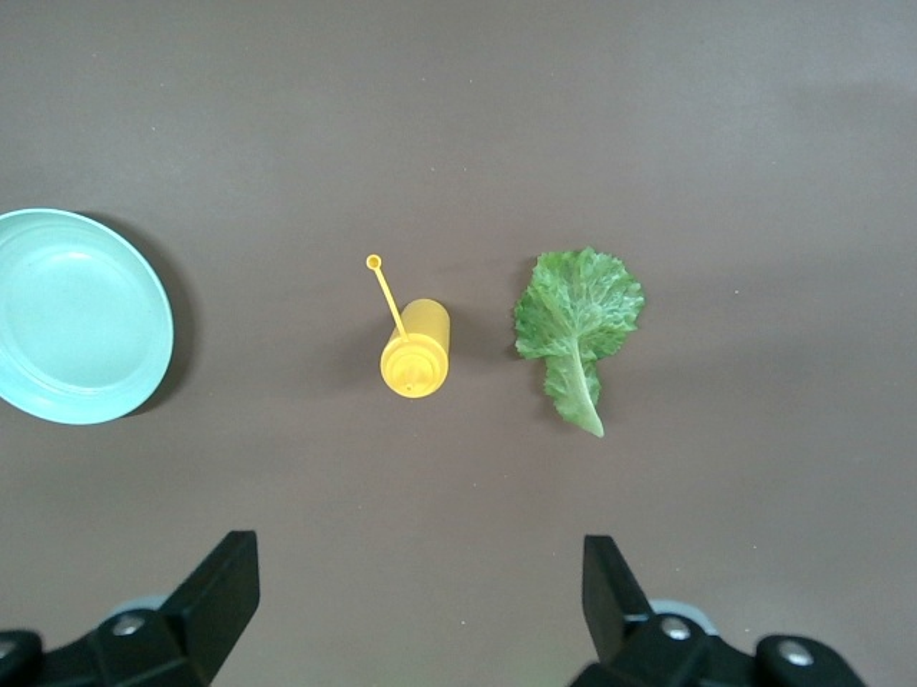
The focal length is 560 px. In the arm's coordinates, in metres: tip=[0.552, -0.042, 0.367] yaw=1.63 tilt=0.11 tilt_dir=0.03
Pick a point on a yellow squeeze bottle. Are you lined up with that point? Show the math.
Yellow squeeze bottle: at (416, 354)
Going straight down, the gripper lands at: (443, 360)
Error right in the image ≈ -0.018 m
Error up in the image ≈ 0.006 m
Image right, in the arm's axes = (cos(yaw), sin(yaw)) = (cos(1.63), sin(1.63)) = (-0.059, 0.998)
Image up, in the arm's axes = (-sin(yaw), cos(yaw)) = (-0.998, -0.059)
Move = error right × image right + error up × image up = -0.018 × (-0.059, 0.998) + 0.006 × (-0.998, -0.059) = (-0.005, -0.018) m
New position = tip + move = (0.552, -0.042) + (-0.005, -0.018) = (0.547, -0.060) m
Distance to move = √((-0.005)² + (-0.018)²) = 0.019 m
Lined up (within 0.02 m)? 0.019 < 0.02, so yes
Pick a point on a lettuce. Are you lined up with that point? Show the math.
Lettuce: at (581, 304)
Going straight down, the gripper lands at: (443, 360)
Error right in the image ≈ 0.122 m
Error up in the image ≈ 0.018 m
Image right, in the arm's axes = (cos(yaw), sin(yaw)) = (cos(1.63), sin(1.63)) = (-0.059, 0.998)
Image up, in the arm's axes = (-sin(yaw), cos(yaw)) = (-0.998, -0.059)
Move = error right × image right + error up × image up = 0.122 × (-0.059, 0.998) + 0.018 × (-0.998, -0.059) = (-0.025, 0.121) m
New position = tip + move = (0.552, -0.042) + (-0.025, 0.121) = (0.527, 0.079) m
Distance to move = √((-0.025)² + 0.121²) = 0.124 m
Lined up (within 0.02 m)? 0.124 ≥ 0.02, so no
